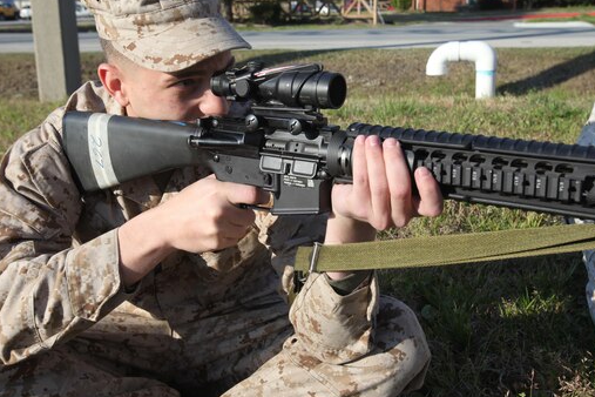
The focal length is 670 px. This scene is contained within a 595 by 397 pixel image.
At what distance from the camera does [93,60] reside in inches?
567

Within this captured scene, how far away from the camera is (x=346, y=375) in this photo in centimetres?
239

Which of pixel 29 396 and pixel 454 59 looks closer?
pixel 29 396

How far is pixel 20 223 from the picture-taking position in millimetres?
2325

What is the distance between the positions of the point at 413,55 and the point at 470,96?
4.46 meters

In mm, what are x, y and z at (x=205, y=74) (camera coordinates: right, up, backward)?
(-342, 462, -2471)

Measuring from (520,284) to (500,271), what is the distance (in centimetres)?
21

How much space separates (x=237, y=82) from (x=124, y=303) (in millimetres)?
1133

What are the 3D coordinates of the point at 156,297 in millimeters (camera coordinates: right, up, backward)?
(-573, -404, -2709)

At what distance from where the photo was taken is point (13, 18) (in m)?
52.7

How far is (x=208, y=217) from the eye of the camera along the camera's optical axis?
6.85 ft

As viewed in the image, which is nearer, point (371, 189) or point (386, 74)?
point (371, 189)

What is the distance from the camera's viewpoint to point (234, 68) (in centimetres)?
218

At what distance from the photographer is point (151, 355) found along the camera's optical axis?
9.01ft

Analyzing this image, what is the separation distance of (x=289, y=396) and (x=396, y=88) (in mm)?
9316

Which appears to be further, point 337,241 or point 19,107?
point 19,107

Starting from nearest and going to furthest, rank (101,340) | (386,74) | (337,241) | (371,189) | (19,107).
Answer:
(371,189) → (337,241) → (101,340) → (19,107) → (386,74)

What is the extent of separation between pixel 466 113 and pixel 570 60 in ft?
21.5

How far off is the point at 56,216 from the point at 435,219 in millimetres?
2498

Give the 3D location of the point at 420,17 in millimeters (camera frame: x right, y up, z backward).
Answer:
(7180, 10569, -38689)

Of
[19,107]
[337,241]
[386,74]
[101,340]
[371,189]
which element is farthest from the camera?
[386,74]

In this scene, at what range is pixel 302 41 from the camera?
1912cm

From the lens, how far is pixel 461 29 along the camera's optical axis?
23.9 m
